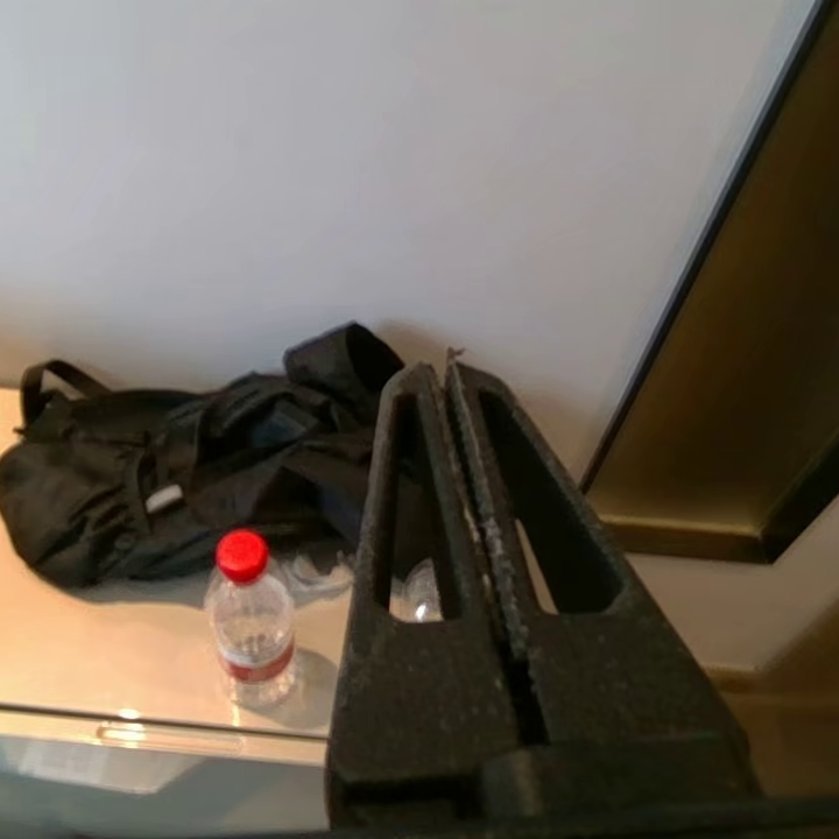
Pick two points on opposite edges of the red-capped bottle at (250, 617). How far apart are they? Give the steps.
Actual size ~ 6.2 cm
Endpoints: (212, 629), (293, 605)
Apparent size = sqrt((293 - 212)**2 + (629 - 605)**2) = 84 px
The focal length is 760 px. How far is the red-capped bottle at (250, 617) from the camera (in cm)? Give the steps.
Depth = focal length * actual size / apparent size = 760 * 6.2 / 84 = 56.1 cm
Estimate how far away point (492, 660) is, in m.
0.078
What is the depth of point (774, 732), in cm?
141.5
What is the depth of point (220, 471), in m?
0.681
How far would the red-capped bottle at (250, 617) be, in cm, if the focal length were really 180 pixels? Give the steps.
Depth = focal length * actual size / apparent size = 180 * 6.2 / 84 = 13.3 cm
